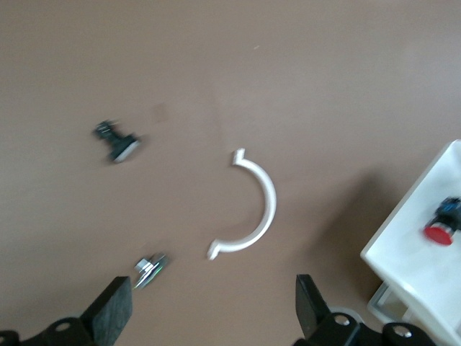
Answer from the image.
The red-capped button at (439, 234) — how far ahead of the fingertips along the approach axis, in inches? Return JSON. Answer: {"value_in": 9.7}
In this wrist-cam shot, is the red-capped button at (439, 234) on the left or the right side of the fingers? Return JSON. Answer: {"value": "right"}
